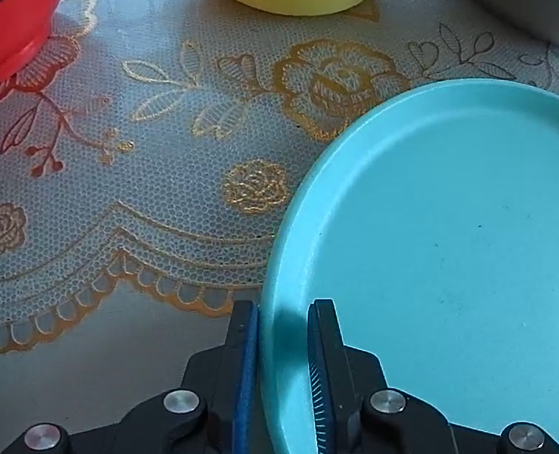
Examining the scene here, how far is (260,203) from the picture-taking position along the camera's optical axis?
152mm

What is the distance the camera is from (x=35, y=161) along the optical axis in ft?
0.498

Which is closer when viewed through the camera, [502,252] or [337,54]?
[502,252]

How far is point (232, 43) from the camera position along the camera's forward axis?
182 millimetres

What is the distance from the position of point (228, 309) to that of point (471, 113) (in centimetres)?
11.8

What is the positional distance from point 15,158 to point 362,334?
139 mm

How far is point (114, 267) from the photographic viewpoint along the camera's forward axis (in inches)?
5.48

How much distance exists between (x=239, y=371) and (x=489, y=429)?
8.9cm

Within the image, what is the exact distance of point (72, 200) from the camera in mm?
147

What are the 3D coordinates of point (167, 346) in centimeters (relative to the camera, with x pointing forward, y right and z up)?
(13.1, -3.4, -3.6)

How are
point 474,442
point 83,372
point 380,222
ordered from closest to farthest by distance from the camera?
point 474,442
point 83,372
point 380,222

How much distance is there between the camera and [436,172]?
0.505 ft

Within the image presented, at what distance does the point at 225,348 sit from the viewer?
9.8cm

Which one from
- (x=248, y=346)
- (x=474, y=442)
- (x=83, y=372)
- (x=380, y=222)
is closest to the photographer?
(x=474, y=442)

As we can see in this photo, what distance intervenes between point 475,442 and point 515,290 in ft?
0.283

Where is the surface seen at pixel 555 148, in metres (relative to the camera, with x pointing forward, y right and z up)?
(0.164, 0.117, 0.031)

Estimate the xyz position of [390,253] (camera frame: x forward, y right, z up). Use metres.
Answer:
(0.142, 0.035, -0.009)

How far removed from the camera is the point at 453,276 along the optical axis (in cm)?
14.2

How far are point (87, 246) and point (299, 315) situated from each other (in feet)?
0.237

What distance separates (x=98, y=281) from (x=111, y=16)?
12.7 centimetres

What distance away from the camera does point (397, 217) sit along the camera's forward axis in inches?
5.76

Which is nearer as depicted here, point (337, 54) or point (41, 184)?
point (41, 184)
